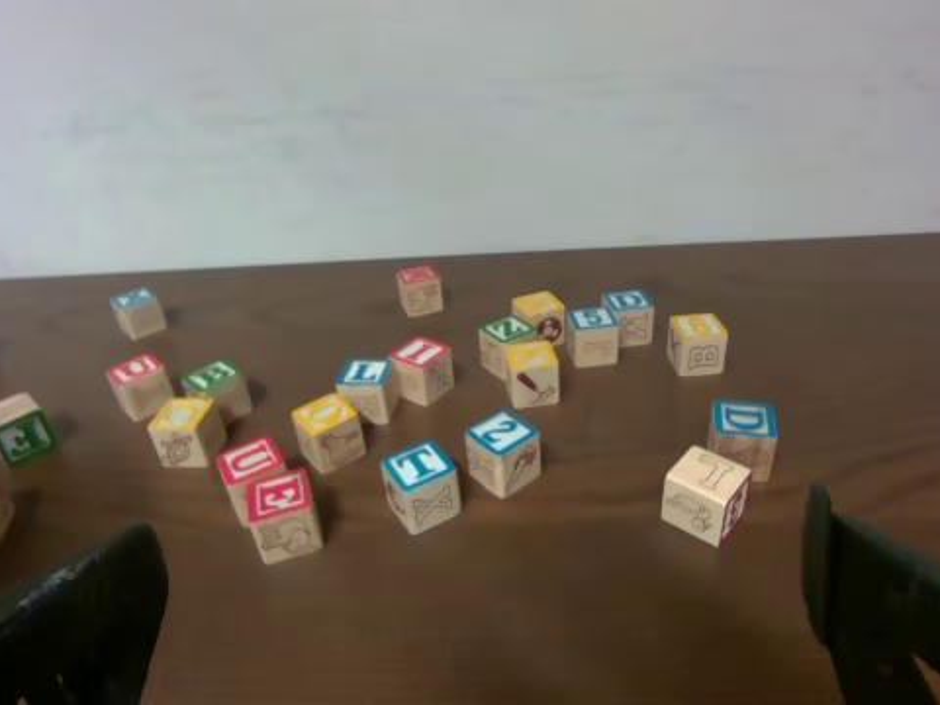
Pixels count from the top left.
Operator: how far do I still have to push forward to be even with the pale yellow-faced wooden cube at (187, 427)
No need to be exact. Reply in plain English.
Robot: Around 24 cm forward.
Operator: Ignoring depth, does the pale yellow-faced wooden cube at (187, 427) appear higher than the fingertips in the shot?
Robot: Yes.
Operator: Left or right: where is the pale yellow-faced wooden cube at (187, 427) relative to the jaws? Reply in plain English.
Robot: Left, that's it.
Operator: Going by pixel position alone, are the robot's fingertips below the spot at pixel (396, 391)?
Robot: Yes.
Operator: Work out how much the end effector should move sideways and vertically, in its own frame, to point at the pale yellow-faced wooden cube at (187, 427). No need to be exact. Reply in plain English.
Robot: Shift 17 cm left and 12 cm down.
